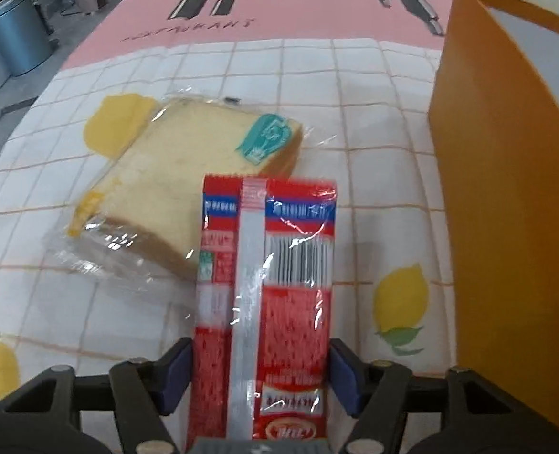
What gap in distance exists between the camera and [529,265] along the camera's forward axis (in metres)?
0.10

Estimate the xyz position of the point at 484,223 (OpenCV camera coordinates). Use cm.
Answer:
(8.7, -0.3, 13.5)

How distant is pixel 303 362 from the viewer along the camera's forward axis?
113mm

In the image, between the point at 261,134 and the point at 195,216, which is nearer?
the point at 195,216

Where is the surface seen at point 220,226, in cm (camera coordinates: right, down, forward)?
(-2.1, 0.0, 12.5)

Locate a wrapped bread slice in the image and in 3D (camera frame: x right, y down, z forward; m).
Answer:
(190, 178), at (-0.043, -0.024, 0.171)

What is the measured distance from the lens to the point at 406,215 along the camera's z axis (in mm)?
186

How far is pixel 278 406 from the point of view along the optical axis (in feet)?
0.35

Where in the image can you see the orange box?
(520, 226)

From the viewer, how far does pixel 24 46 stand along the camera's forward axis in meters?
1.09

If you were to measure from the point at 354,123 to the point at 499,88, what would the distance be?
119 millimetres

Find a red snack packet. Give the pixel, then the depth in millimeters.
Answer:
(264,302), 118 millimeters

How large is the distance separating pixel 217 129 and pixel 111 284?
0.10 meters

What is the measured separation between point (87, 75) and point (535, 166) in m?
0.38

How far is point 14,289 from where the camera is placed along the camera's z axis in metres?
0.17

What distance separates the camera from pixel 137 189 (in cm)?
16.7

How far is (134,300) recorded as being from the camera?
167 millimetres

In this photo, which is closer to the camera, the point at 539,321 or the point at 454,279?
the point at 539,321

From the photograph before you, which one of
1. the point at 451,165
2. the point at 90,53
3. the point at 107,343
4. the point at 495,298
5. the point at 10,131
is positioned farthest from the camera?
the point at 10,131

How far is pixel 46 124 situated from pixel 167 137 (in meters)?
0.18
